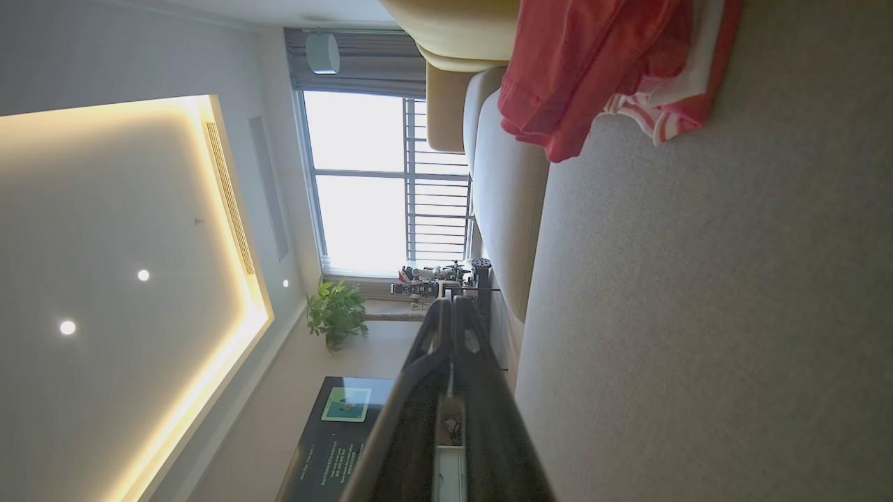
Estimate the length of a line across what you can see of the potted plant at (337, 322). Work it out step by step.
True size ≈ 67.6 cm
Edge pixels: (336, 285), (338, 350)
Size in the image = √((338 − 336)² + (350 − 285)²) = 65 px
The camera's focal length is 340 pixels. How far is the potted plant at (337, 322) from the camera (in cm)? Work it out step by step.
Distance from the camera = focal length × true size / size in the image = 340 × 67.6 / 65 = 353.6 cm
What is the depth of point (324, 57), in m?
2.732
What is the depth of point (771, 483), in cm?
13.1
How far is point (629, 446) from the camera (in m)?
0.222
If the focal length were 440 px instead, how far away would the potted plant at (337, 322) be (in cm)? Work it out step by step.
Distance from the camera = focal length × true size / size in the image = 440 × 67.6 / 65 = 457.6 cm
